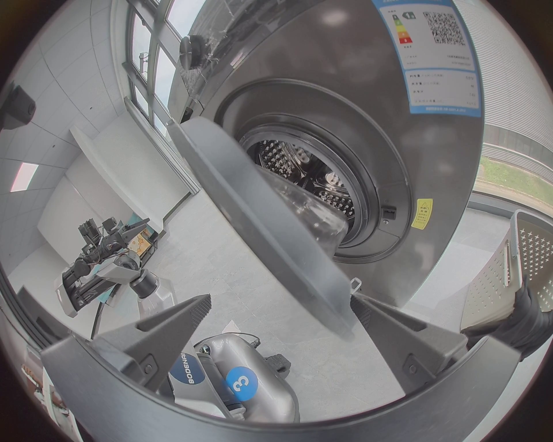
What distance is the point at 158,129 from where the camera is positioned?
2423mm

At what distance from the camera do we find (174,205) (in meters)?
3.00

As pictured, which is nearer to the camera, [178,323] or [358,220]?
[178,323]

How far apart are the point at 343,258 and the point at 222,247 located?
41.03 inches

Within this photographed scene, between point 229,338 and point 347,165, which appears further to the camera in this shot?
point 229,338

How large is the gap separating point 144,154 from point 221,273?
10.733ft

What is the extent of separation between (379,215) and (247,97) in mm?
247

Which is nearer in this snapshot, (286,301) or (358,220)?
(358,220)

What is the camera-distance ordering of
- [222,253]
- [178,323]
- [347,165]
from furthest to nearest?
[222,253] > [347,165] > [178,323]

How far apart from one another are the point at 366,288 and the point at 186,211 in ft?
9.86

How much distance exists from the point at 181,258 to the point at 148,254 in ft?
4.09

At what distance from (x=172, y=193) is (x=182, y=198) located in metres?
0.28

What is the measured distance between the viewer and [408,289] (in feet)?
0.87

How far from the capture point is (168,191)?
2864mm

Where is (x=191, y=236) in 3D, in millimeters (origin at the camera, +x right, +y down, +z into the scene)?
(-1029, 192, 1672)

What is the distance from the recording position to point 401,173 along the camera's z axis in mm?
125

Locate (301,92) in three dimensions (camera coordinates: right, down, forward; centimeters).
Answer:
(2.6, -13.3, 12.4)

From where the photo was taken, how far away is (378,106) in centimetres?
9.3

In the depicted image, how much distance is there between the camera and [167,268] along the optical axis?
144.9cm

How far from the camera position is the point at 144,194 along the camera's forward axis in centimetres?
245.7

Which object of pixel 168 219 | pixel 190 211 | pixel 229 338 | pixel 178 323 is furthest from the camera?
pixel 168 219

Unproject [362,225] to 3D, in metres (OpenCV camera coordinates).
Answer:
(0.146, 0.008, 0.233)

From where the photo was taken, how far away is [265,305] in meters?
0.66
